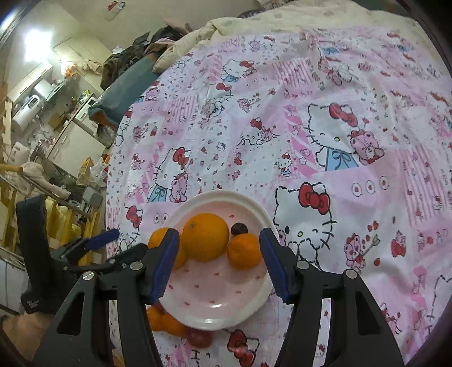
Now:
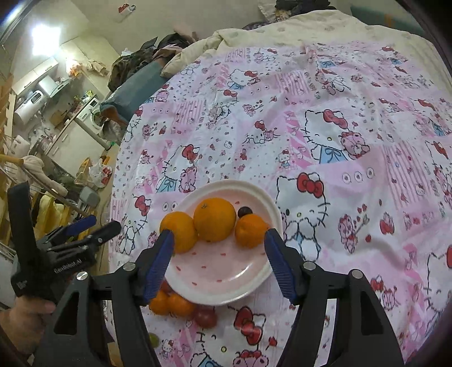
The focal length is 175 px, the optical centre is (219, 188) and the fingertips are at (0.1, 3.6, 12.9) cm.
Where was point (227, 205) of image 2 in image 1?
[220, 221]
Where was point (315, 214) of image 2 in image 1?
[318, 235]
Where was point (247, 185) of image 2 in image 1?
[241, 197]
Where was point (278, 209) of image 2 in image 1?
[276, 226]
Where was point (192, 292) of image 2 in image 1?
[185, 313]
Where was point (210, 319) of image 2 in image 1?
[204, 339]
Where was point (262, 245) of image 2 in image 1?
[257, 266]
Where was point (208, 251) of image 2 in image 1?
[200, 269]
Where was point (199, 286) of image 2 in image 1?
[191, 306]
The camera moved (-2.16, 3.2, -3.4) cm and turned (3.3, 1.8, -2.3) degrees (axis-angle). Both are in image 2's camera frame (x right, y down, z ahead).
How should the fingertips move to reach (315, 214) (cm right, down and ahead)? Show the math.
Match in image 1: (318, 235)
Lens distortion: too large to triangulate
Estimated depth: about 20.5 cm
Right of the camera: about 12.8 cm
Down from the camera: about 3.6 cm
Offset = (right, down, depth) - fingertips = (12.8, 3.6, 20.5) - (0.1, 3.6, 12.9) = (12.7, 0.0, 7.6) cm
Between the fingers? no
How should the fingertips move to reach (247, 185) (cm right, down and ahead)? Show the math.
Match in image 1: (241, 197)
Lens distortion: small
With the camera's turn undone = (241, 197) rotated by (-3.3, -1.8, 2.3) degrees = (235, 208)
Shift in y = 208 - 185 = 23 px
Pixels from centre = 208 - 188 = 20 px
Depth = (focal length * move down - pixels from centre * move ahead) / shift = (175 * 3.2 - 20 * (-3.4)) / 23 = (560 - (-68)) / 23 = 628 / 23 = 27.3 cm
Right of the camera = (x - centre x) * depth / focal length = (247 - 219) * 27.3 / 175 = 4.4 cm
Down from the camera = (y - centre y) * depth / focal length = (185 - 188) * 27.3 / 175 = -0.5 cm
Offset = (right, down, depth) - fingertips = (4.4, -0.5, 27.3) - (0.1, 3.6, 12.9) = (4.3, -4.1, 14.4) cm
Between the fingers? no
